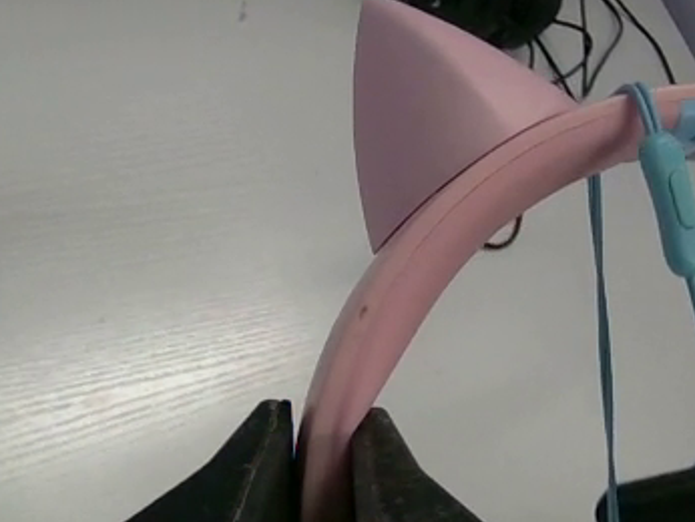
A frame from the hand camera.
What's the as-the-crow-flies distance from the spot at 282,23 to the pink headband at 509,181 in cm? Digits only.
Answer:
43.7
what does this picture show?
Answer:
A gripper holding a pink headband-like item with a cat-ear shape, with a cord draped over it, above a light surface.
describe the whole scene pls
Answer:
A gripper with two dark jaws is closed around a curved pink band that has a pointed, cat-ear-like piece on it. A blue cord with a small inline control hangs over the band. Behind it is a pale, faintly grained surface with dark cables and black objects near the edges.
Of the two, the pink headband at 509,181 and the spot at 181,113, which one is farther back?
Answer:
spot at 181,113
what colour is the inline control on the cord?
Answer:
It's light blue.
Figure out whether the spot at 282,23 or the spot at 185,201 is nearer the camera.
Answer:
spot at 185,201
